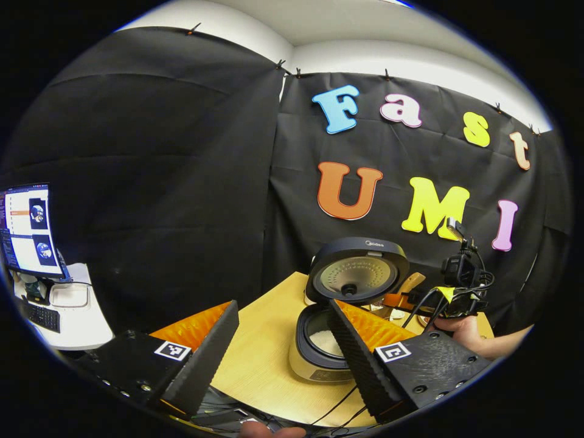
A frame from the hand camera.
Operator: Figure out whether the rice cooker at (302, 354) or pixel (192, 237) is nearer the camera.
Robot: The rice cooker at (302, 354)
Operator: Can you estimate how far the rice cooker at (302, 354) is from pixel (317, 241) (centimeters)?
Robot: 70.8 cm
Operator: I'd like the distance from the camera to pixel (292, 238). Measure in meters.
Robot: 1.021 m
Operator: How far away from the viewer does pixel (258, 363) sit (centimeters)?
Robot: 32.9 cm
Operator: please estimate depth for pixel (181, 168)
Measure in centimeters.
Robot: 62.1 cm
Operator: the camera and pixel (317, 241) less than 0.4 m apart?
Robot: No
